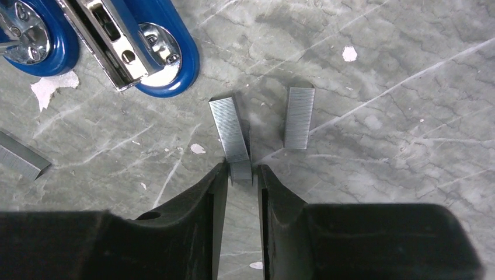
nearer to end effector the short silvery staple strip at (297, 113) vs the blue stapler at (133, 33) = the short silvery staple strip
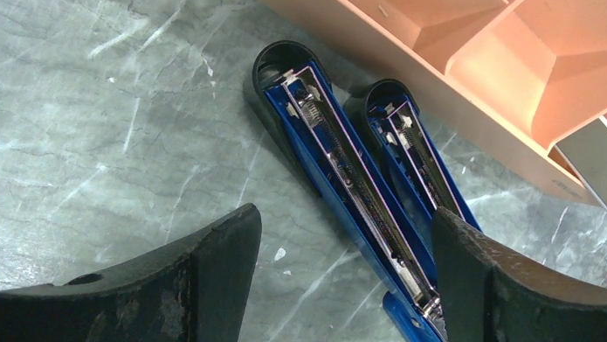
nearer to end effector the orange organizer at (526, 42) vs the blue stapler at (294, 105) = the blue stapler
